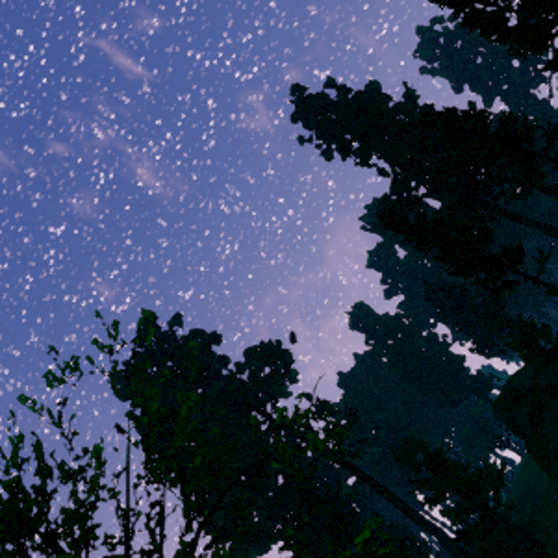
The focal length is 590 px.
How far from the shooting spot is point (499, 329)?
57.2m

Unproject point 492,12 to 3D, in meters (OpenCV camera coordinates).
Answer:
(13.09, -16.30, 39.55)

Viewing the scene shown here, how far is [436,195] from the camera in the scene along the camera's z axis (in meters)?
65.4

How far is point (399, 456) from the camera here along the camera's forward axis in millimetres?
62174

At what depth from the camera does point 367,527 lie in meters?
14.7

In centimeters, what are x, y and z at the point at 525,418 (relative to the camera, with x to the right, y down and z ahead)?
(1675, 967, 4087)

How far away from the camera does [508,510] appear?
2580 inches

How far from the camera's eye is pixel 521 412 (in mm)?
41332

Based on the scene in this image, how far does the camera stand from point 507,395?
143ft

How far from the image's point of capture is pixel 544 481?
210 feet

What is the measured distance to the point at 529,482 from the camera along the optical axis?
226 ft
